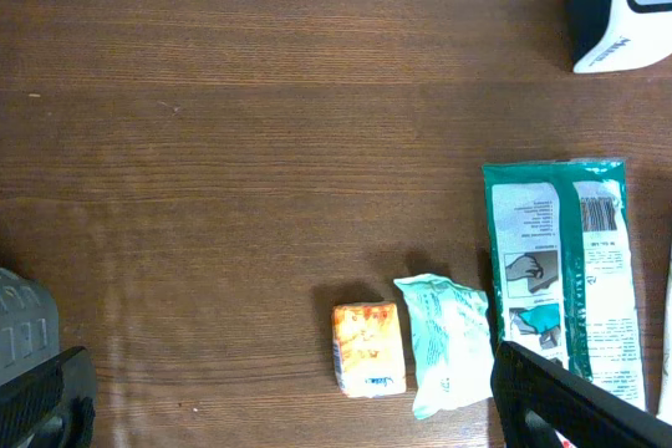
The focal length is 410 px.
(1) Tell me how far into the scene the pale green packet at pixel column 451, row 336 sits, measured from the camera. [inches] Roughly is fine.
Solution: Approximately 13 inches
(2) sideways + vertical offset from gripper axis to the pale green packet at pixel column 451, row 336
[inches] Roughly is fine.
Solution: Right by 5 inches, then down by 6 inches
